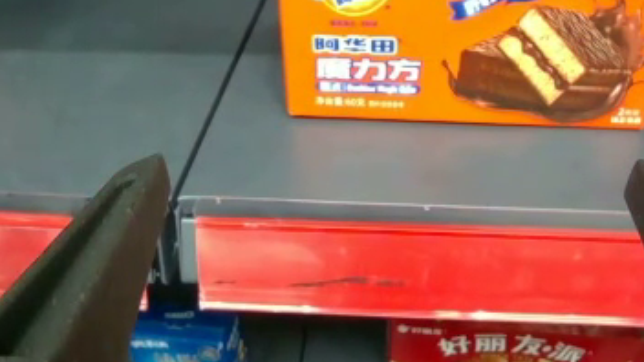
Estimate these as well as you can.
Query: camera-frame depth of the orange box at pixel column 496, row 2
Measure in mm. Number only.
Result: 264
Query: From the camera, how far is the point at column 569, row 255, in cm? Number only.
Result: 24.6
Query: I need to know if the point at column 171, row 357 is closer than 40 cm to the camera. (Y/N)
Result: N.
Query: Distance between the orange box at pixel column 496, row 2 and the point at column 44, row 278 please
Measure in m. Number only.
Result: 0.232
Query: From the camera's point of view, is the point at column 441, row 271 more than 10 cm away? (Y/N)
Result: Y.
